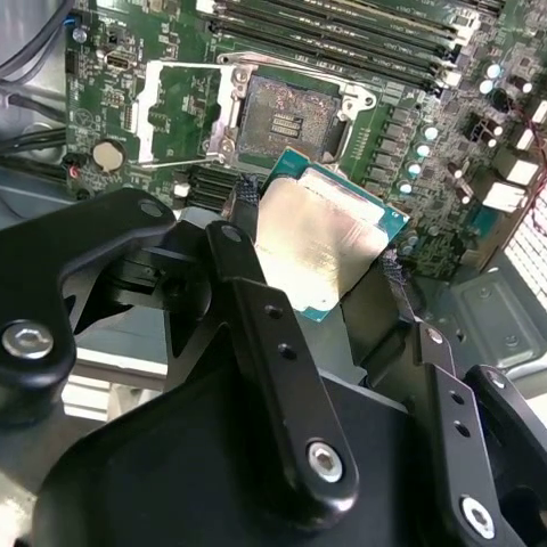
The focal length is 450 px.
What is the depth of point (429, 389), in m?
0.092
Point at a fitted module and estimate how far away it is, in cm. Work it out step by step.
Position in the image: (403, 94)
Endpoints: (68, 139), (528, 139)
Size in the image = 528 - 68 = 460 px
Real size ~ 30.2 cm
Distance from the camera = focal length * real size / size in the image = 450 * 30.2 / 460 = 29.5 cm
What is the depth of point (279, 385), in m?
0.069
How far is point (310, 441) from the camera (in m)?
0.063
